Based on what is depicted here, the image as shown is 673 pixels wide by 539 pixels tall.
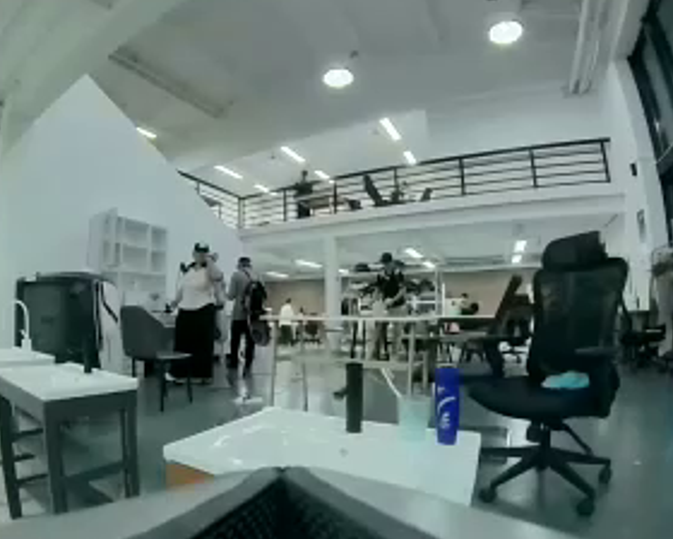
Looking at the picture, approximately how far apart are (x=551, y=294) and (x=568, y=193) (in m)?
4.442

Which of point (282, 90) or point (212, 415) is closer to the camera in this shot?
point (212, 415)

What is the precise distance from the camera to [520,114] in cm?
581.5

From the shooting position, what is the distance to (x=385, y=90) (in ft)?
20.620

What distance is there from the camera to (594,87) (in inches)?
207.60

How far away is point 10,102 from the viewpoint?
79.18 inches

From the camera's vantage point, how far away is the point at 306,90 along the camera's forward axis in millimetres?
6692

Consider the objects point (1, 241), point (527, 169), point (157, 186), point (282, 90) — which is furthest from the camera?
point (282, 90)

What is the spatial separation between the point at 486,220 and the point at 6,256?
601.9cm

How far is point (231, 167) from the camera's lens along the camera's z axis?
779.7 cm

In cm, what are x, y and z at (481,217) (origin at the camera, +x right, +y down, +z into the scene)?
(230.9, -82.1, 564.0)

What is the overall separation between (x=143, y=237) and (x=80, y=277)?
5.527 feet

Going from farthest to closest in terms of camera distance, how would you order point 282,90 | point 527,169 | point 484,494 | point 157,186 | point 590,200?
point 282,90 → point 527,169 → point 590,200 → point 157,186 → point 484,494

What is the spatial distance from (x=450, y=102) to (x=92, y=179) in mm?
5876

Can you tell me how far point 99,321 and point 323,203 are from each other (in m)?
5.373

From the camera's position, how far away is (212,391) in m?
3.153

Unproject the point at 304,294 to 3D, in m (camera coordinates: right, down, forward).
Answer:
(-0.653, 0.516, 7.327)

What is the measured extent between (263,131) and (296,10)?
2.642 metres

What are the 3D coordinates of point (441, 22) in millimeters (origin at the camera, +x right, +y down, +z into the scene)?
(1718, -3868, 5128)

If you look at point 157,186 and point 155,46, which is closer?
point 157,186

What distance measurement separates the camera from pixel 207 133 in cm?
745.1

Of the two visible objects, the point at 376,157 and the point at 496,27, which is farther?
the point at 376,157

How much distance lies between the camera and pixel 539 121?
568.5 centimetres
